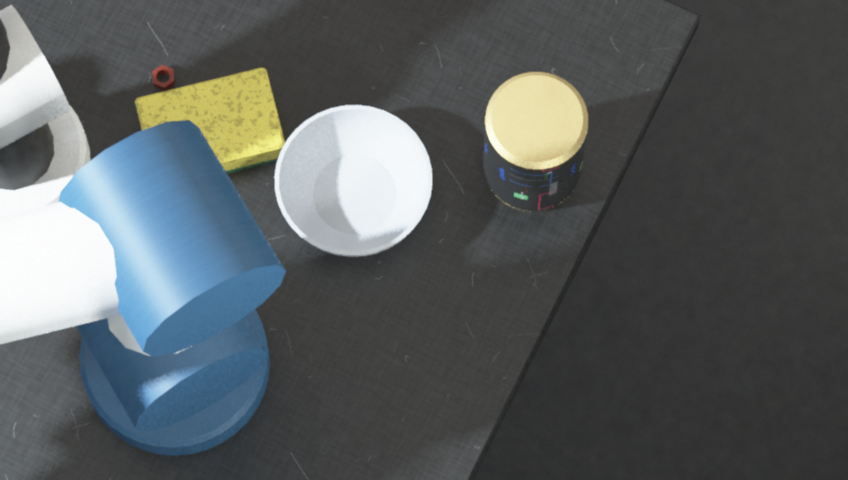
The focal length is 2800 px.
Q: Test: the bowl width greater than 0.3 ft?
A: Yes.
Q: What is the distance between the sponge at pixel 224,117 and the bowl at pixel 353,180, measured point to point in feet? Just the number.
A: 0.4
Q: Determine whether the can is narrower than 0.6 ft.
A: Yes.
